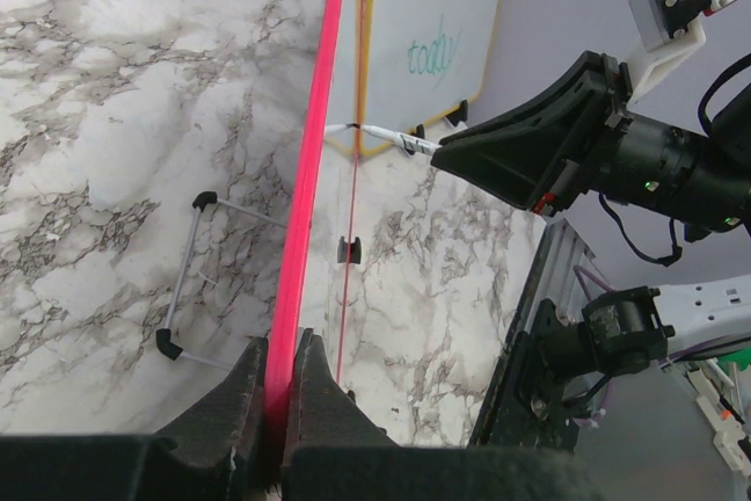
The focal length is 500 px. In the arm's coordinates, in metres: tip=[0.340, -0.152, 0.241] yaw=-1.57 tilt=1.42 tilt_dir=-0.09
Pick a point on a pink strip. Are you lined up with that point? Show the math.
Pink strip: at (304, 196)
Going straight down, the gripper lands at: (105, 466)
Error right in the picture ≈ -0.015 m, after correcting for the viewing angle (in raw pixels, the point is right of the landing spot)
Error up in the picture ≈ 0.026 m
Picture right, in the arm's axes = (cos(yaw), sin(yaw)) = (cos(-1.57), sin(-1.57)) = (0.001, -1.000)
Picture up, in the arm's axes = (-sin(yaw), cos(yaw)) = (1.000, 0.001)
Move = error right × picture right + error up × picture up = -0.015 × (0.001, -1.000) + 0.026 × (1.000, 0.001) = (0.026, 0.015) m
Goal = tip + move = (0.340, -0.152) + (0.026, 0.015) = (0.366, -0.137) m
Length of the move = √(0.026² + 0.015²) = 0.030 m
Lined up (within 0.02 m)? 0.030 ≥ 0.02, so no
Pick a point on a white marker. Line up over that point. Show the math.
White marker: at (427, 147)
Going straight down, the gripper lands at: (105, 466)
Error right in the picture ≈ 0.165 m
Error up in the picture ≈ 0.230 m
Picture right, in the arm's axes = (cos(yaw), sin(yaw)) = (cos(-1.57), sin(-1.57)) = (0.001, -1.000)
Picture up, in the arm's axes = (-sin(yaw), cos(yaw)) = (1.000, 0.001)
Move = error right × picture right + error up × picture up = 0.165 × (0.001, -1.000) + 0.230 × (1.000, 0.001) = (0.230, -0.165) m
Goal = tip + move = (0.340, -0.152) + (0.230, -0.165) = (0.570, -0.317) m
Length of the move = √(0.230² + (-0.165)²) = 0.283 m
Lined up before moving (within 0.02 m)? 0.283 ≥ 0.02, so no
